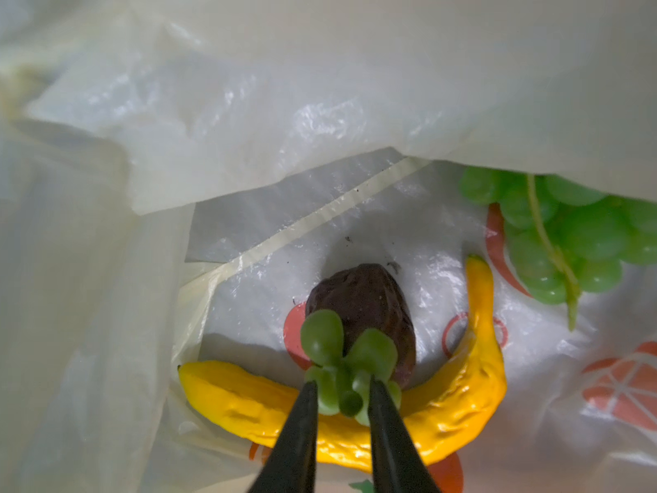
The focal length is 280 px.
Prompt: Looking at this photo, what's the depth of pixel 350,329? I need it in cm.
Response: Approximately 11.6 centimetres

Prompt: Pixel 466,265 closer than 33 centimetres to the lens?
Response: Yes

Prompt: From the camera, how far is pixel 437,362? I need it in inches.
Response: Approximately 6.1 inches

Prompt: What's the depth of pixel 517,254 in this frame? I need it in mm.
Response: Approximately 110 millimetres

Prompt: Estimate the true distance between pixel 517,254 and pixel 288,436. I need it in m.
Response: Approximately 0.104 metres

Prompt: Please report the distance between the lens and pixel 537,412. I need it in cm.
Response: Approximately 14.8 centimetres

